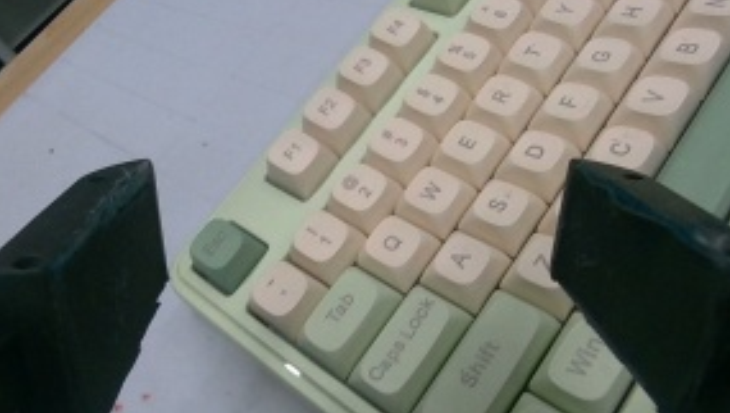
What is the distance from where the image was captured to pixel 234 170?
23.7 cm

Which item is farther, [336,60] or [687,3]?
[336,60]

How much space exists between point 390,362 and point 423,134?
69 millimetres

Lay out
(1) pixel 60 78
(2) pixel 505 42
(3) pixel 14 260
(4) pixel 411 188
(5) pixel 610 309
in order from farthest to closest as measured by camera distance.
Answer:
1. (1) pixel 60 78
2. (2) pixel 505 42
3. (4) pixel 411 188
4. (5) pixel 610 309
5. (3) pixel 14 260

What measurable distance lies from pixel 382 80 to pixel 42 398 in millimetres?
140

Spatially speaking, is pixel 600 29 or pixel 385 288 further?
pixel 600 29

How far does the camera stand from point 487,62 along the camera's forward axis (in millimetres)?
178

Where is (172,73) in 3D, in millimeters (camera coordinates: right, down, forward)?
(-103, -71, 294)

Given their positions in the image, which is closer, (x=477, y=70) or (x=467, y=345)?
(x=467, y=345)

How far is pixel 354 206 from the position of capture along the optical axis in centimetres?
16.1

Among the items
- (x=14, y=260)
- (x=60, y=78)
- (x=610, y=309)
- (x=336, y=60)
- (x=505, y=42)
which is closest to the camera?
(x=14, y=260)

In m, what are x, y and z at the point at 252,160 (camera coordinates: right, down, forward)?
(-0.049, -0.020, 0.237)

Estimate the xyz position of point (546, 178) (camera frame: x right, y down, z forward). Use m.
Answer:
(0.048, -0.007, 0.152)

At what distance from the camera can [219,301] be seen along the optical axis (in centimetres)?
16.6

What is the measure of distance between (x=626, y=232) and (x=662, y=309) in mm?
13

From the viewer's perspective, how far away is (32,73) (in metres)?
0.381

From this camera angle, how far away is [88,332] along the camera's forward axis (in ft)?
0.246

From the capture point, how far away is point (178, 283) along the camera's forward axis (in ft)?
0.572

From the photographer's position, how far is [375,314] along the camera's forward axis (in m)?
0.146

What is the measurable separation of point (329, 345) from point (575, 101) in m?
0.096

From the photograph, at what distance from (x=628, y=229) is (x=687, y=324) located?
1.7 centimetres

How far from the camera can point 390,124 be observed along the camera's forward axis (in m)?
0.173
